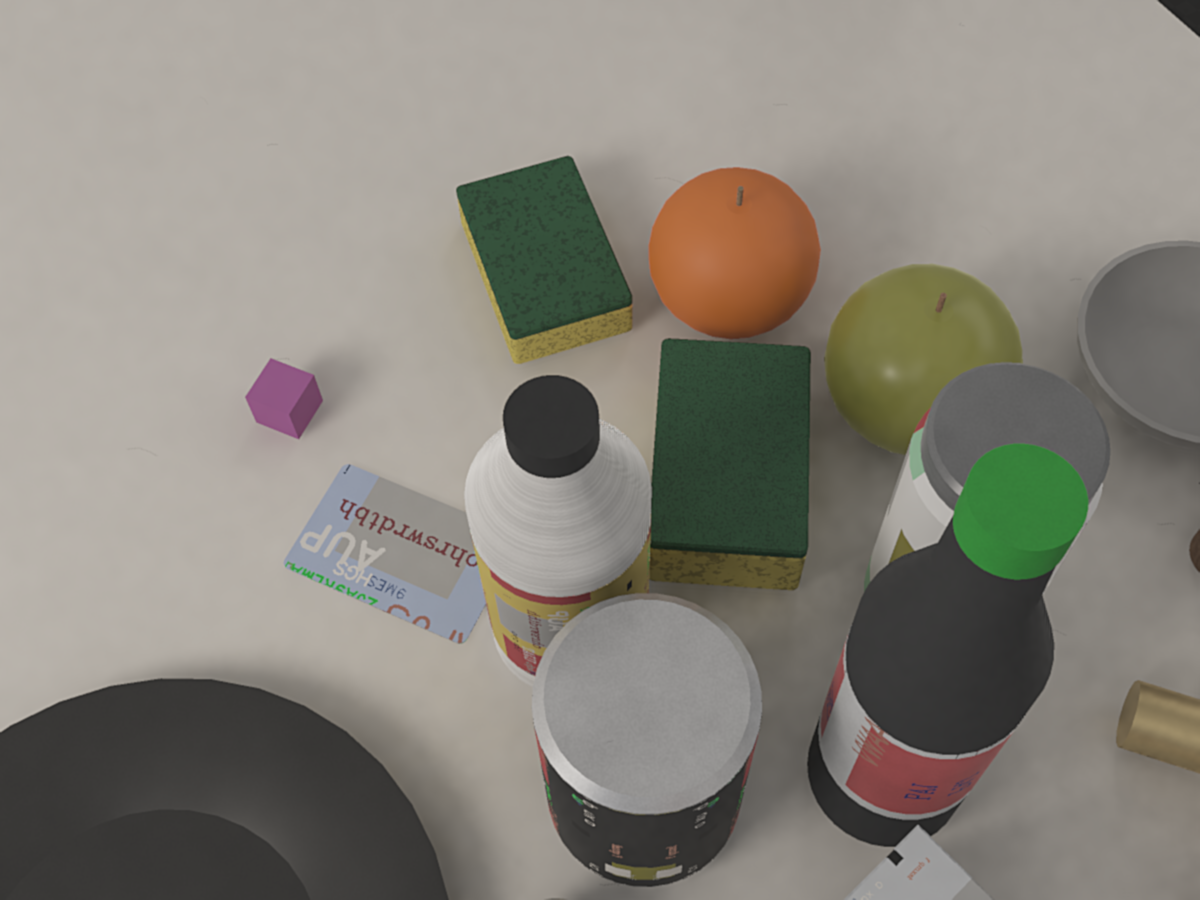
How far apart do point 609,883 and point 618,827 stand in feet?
0.280

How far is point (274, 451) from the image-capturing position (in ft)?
2.093

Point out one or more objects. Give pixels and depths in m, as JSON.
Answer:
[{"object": "bottle", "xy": [555, 517], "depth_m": 0.468}]

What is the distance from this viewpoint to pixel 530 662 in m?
0.558

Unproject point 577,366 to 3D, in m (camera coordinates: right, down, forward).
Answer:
(-0.010, -0.038, 0.656)

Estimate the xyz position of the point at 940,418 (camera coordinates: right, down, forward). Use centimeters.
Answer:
(11.2, -1.0, 48.2)

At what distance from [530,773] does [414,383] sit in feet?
0.612

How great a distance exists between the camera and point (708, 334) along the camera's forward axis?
641mm

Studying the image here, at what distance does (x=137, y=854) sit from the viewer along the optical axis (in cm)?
55.0

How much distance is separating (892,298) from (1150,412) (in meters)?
0.139

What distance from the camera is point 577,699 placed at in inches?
18.33

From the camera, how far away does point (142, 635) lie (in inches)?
23.51

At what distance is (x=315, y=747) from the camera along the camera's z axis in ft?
1.830

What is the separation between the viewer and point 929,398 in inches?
22.62

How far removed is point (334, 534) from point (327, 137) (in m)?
0.220

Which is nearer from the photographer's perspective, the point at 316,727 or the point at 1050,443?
the point at 1050,443

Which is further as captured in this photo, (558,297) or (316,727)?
(558,297)

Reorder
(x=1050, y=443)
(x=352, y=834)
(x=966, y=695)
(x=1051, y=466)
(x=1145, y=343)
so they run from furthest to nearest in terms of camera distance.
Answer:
1. (x=1145, y=343)
2. (x=352, y=834)
3. (x=1050, y=443)
4. (x=966, y=695)
5. (x=1051, y=466)
